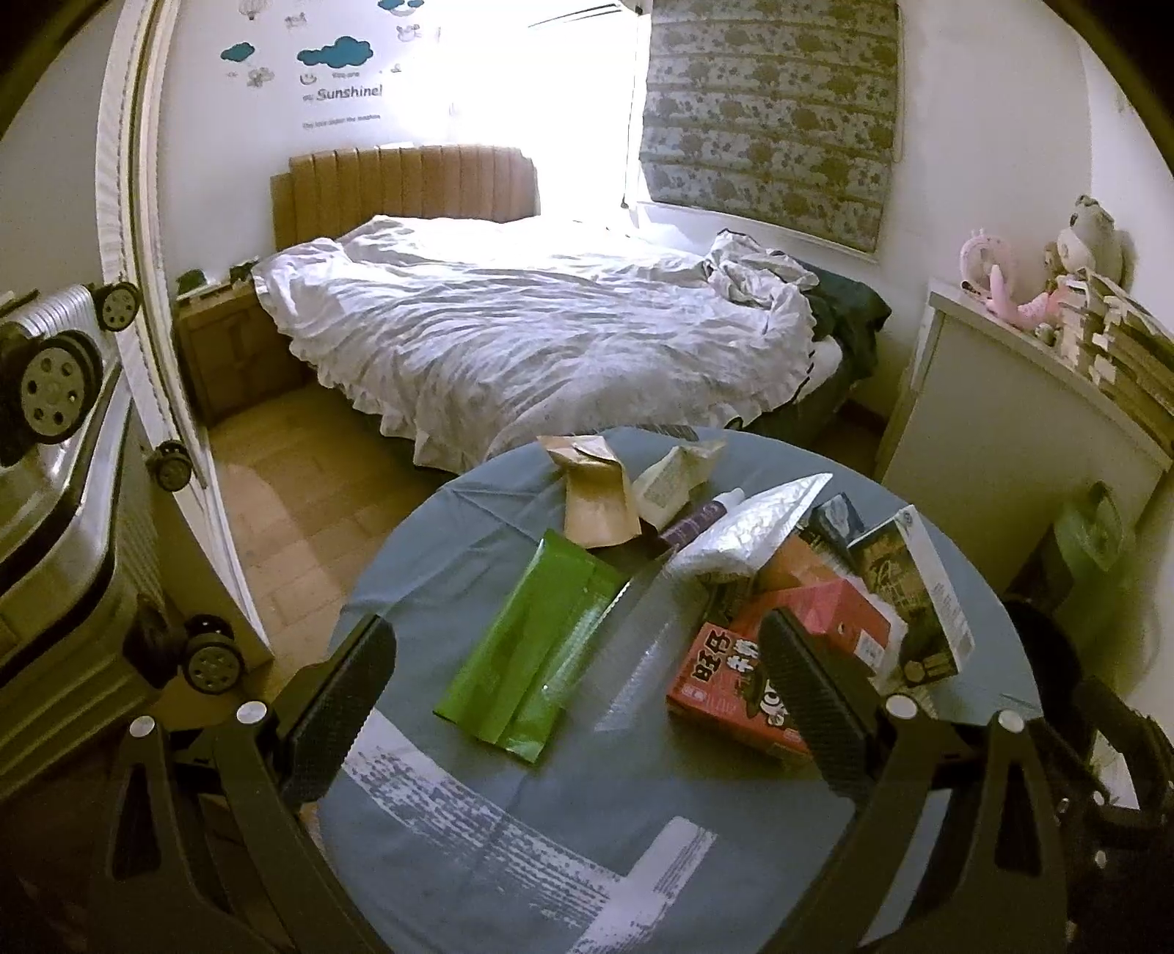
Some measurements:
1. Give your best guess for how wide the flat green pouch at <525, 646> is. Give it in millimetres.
60 millimetres.
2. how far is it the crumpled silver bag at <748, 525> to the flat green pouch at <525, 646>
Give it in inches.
6.0 inches.
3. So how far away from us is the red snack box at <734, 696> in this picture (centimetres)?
20.6 centimetres.
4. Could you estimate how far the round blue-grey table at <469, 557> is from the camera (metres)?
0.309 metres.
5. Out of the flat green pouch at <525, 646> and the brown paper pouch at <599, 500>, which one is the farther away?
The brown paper pouch.
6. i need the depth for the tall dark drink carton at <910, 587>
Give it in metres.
0.233 metres.
